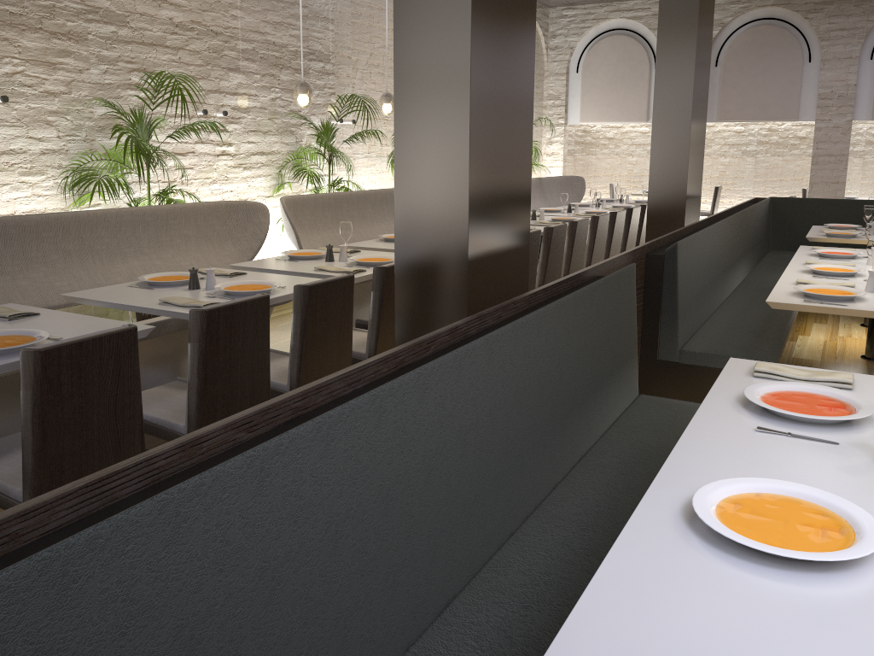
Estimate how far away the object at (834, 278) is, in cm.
422.8
